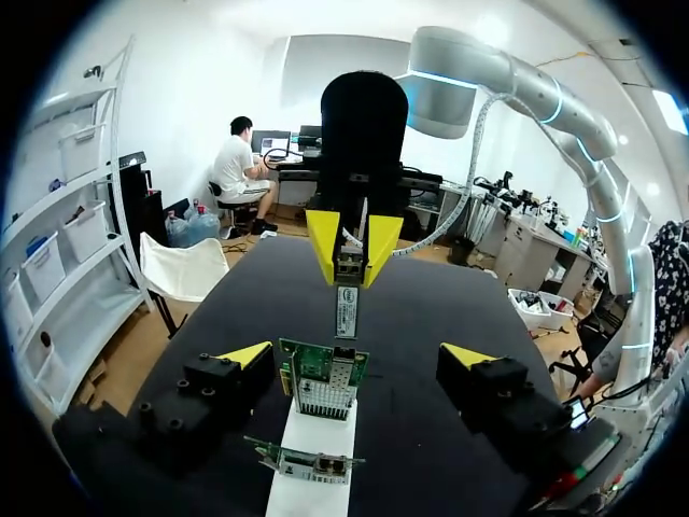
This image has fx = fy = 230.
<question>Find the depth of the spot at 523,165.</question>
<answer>~7.1 feet</answer>
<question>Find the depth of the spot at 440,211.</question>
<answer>~8.0 feet</answer>
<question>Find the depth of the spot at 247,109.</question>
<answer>~7.4 feet</answer>
